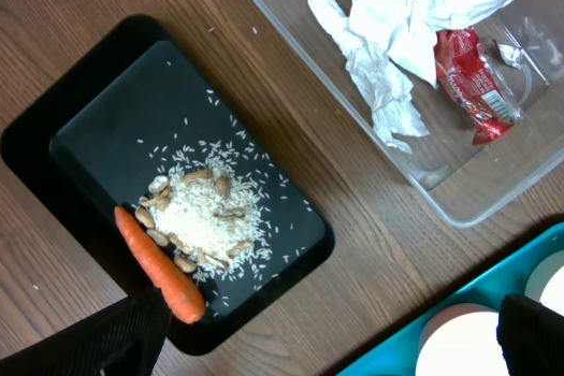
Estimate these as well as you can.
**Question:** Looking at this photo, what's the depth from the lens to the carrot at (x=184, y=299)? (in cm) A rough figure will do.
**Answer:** 33 cm

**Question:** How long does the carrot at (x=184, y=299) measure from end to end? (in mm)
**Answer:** 130 mm

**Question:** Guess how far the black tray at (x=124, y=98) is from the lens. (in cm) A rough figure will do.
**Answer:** 33 cm

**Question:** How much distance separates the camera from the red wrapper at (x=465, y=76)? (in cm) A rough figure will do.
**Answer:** 31 cm

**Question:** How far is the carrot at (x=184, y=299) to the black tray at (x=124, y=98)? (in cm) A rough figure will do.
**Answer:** 20 cm

